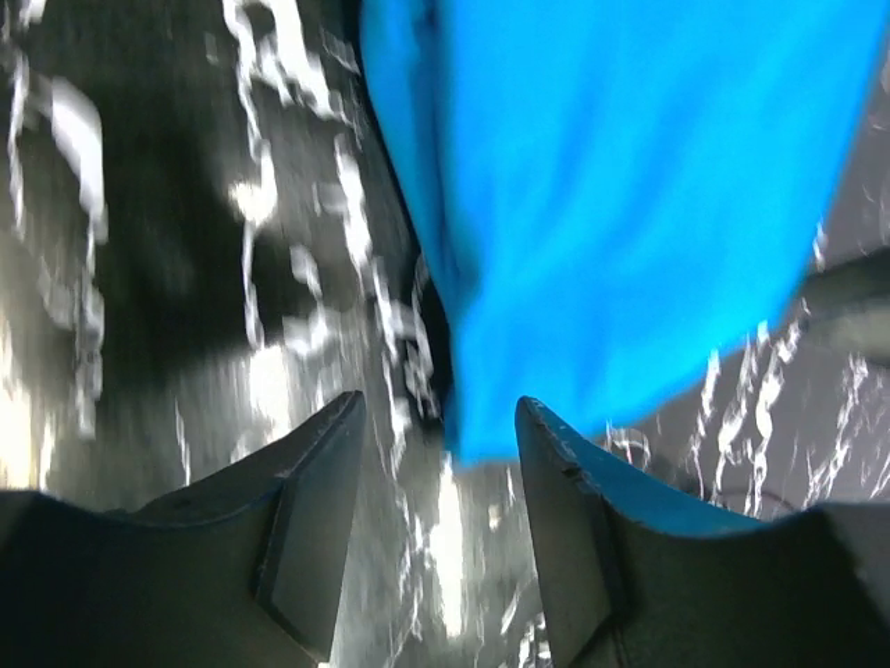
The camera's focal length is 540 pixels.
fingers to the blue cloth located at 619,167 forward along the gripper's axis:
3.3 inches.
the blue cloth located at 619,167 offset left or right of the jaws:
2.4 inches right.
